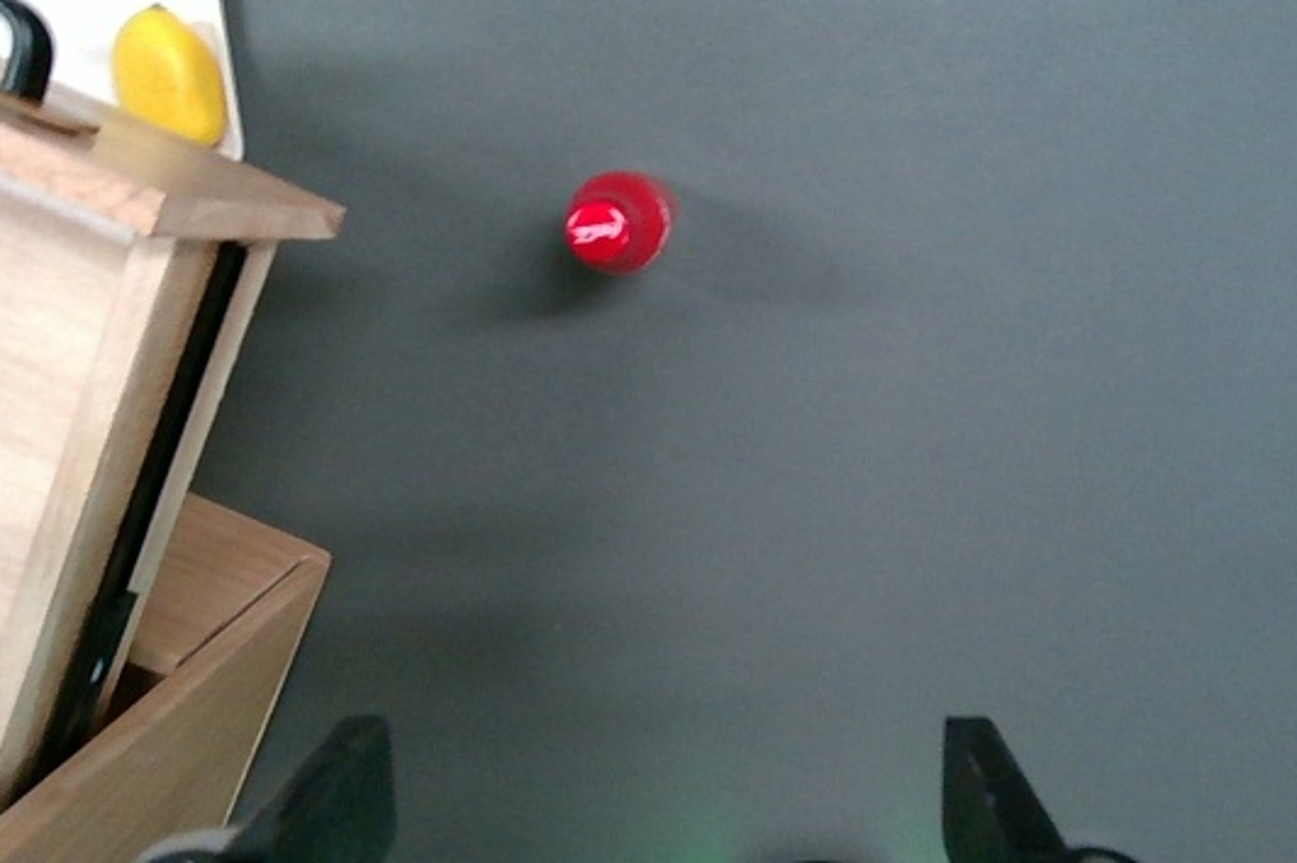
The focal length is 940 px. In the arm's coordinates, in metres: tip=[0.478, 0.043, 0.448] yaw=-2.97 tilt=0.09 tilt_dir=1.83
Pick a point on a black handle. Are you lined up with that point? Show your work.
Black handle: pixel (30, 64)
Spot straight below the gripper: (697, 336)
Offset right in the image ≈ -0.221 m
Offset up in the image ≈ 0.137 m
Image right, in the arm's axes = (cos(yaw), sin(yaw)) = (cos(-2.97), sin(-2.97)) = (-0.985, -0.171)
Image up, in the arm's axes = (-sin(yaw), cos(yaw)) = (0.171, -0.985)
Move = offset right × image right + offset up × image up = -0.221 × (-0.985, -0.171) + 0.137 × (0.171, -0.985) = (0.241, -0.097) m
Target = tip + move = (0.478, 0.043) + (0.241, -0.097) = (0.719, -0.054) m
Distance to move = √(0.241² + (-0.097)²) = 0.260 m
Lined up (within 0.02 m)? 0.260 ≥ 0.02, so no
